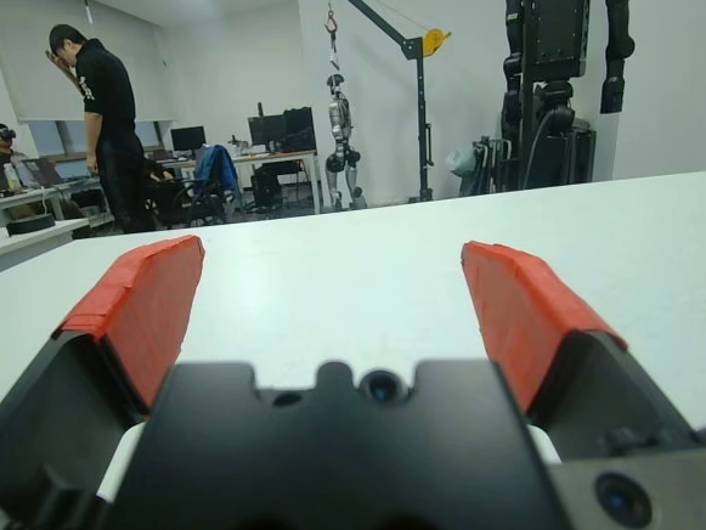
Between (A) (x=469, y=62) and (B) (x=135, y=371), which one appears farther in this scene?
(A) (x=469, y=62)

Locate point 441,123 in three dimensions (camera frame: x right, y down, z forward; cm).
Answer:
(61.6, -98.6, 263.8)

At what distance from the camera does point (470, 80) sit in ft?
8.294

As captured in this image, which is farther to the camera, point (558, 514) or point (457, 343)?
point (457, 343)

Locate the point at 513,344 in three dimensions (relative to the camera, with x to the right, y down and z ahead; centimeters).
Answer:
(4.2, 2.1, 9.7)

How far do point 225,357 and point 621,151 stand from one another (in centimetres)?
233.5

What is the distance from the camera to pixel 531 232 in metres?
0.467

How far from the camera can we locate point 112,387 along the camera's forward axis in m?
0.079

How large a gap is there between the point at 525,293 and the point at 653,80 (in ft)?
8.055

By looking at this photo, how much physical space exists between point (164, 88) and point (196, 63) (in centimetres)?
50.9

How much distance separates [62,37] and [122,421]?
258.2 centimetres

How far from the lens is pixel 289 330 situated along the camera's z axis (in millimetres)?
312

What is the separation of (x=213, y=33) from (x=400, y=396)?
544.7 centimetres

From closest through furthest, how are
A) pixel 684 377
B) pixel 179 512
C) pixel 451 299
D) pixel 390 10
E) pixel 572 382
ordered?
pixel 179 512 < pixel 572 382 < pixel 684 377 < pixel 451 299 < pixel 390 10

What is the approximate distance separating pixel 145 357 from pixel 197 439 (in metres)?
0.050

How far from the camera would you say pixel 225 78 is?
4507mm

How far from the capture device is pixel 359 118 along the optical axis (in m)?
2.710

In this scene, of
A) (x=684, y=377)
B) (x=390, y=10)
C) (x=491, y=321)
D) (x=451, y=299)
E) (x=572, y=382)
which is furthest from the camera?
(x=390, y=10)

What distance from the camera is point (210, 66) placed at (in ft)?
14.815

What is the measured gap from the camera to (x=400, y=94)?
258.0 centimetres

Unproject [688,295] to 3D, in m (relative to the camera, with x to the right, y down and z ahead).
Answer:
(0.254, 0.024, 0.284)

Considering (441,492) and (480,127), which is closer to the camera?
(441,492)

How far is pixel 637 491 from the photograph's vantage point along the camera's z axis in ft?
0.155
